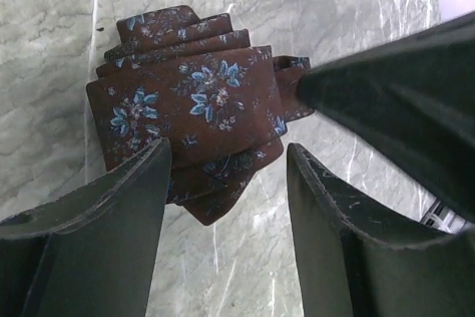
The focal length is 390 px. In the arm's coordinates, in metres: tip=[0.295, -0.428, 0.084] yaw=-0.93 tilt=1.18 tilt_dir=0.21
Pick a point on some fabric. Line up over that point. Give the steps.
Fabric: pixel (185, 80)
Spot straight below the gripper: (211, 150)
Error right in the image ≈ -0.010 m
Error up in the image ≈ 0.027 m
Image right, in the arm's axes = (cos(yaw), sin(yaw)) = (cos(-0.93), sin(-0.93)) = (0.598, -0.802)
Image up, in the arm's axes = (-sin(yaw), cos(yaw)) = (0.802, 0.598)
Move = error right * image right + error up * image up = -0.010 * (0.598, -0.802) + 0.027 * (0.802, 0.598) = (0.016, 0.024) m
Goal = tip + move = (0.295, -0.428) + (0.016, 0.024) = (0.311, -0.404) m
Distance to move = sqrt(0.016^2 + 0.024^2) = 0.029 m
Lined up before moving (within 0.02 m)? 0.029 >= 0.02, so no
